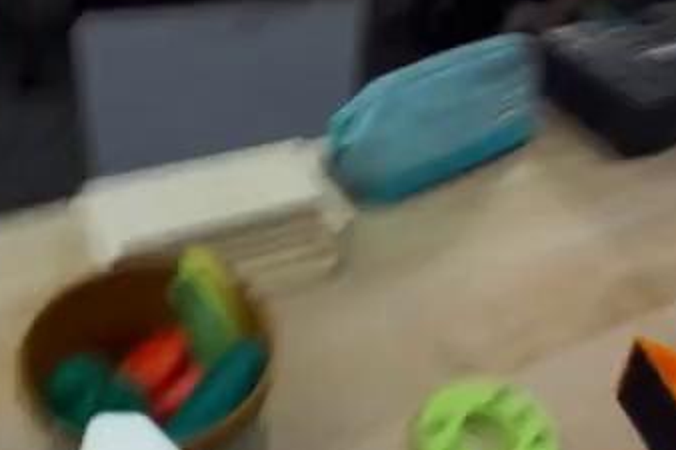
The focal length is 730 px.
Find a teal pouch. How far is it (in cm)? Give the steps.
Position in the image: (439, 117)
Edges: (413, 65), (458, 172)
Span in pixels = sqrt((458 - 413)**2 + (172 - 65)**2) = 116 px
Actual span ~ 10.6 cm
Depth = focal length * actual span / span in pixels = 730 * 10.6 / 116 = 66.7 cm
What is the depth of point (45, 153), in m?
2.195
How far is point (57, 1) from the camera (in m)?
2.827
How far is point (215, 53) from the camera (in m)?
1.499
